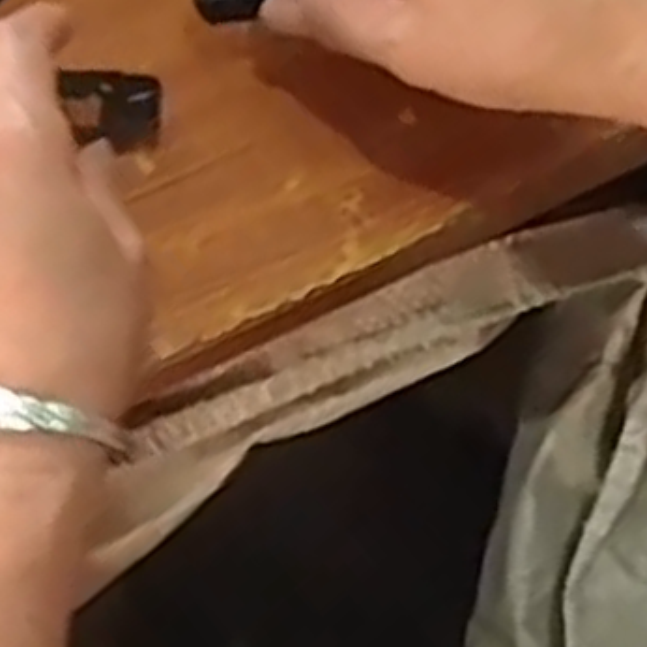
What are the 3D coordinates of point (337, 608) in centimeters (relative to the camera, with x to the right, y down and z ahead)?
(0.8, 18.0, 84.0)

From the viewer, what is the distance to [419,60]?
37.9 cm

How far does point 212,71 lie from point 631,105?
0.153 meters

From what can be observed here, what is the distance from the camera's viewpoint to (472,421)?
84.3cm

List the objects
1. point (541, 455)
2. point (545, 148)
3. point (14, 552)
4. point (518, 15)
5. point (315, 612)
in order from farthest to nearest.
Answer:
point (315, 612) → point (541, 455) → point (545, 148) → point (518, 15) → point (14, 552)

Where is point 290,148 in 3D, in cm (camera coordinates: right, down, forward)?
(-1.1, -6.0, 44.1)

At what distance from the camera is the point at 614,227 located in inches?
20.84

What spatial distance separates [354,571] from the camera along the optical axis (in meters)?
0.843

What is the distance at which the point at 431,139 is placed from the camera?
444mm

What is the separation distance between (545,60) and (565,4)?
0.054 feet

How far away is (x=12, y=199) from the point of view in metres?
0.334

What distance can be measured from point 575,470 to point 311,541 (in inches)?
11.26

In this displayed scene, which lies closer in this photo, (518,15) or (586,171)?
(518,15)

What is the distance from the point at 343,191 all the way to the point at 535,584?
0.235 m

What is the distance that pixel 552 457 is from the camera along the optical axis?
1.950 feet

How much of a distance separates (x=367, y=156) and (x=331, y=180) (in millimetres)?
16

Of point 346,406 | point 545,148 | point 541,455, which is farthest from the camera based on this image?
point 541,455

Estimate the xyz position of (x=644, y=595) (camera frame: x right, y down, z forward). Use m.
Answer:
(0.133, 0.113, 0.563)

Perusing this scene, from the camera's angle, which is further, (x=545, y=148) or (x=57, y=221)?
(x=545, y=148)

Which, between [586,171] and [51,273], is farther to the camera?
[586,171]

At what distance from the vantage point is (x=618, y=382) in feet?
1.927

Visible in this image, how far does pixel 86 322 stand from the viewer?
13.23 inches

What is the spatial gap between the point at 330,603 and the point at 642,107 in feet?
1.778
